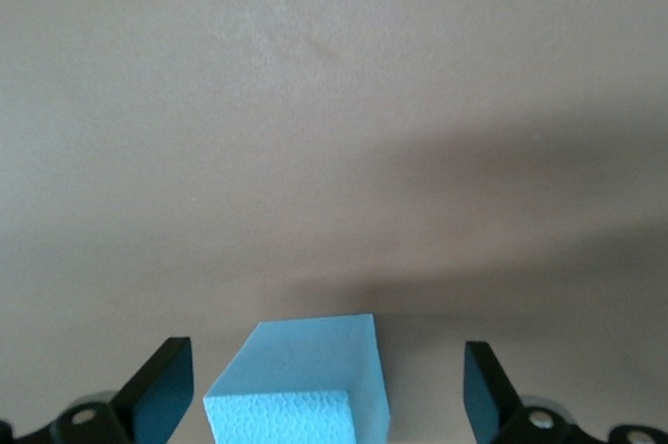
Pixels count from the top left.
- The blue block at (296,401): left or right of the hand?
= left
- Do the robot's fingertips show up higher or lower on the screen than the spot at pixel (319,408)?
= higher
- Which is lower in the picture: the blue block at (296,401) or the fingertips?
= the blue block at (296,401)
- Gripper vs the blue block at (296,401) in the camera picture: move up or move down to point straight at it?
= down
